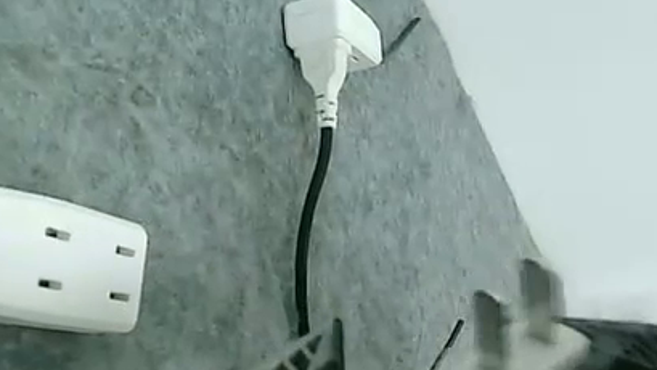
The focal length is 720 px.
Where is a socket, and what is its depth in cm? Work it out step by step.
Position in the image: (31, 258)
Opposite edges: (17, 324), (32, 193)
Span in the image = sqrt((32 - 17)^2 + (324 - 193)^2) = 132 px
Actual span: about 3.0 cm
Distance = focal length * actual span / span in the image = 720 * 3.0 / 132 = 16.4 cm
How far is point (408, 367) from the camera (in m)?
0.406
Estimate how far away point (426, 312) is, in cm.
44.3
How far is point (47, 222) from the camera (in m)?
0.169
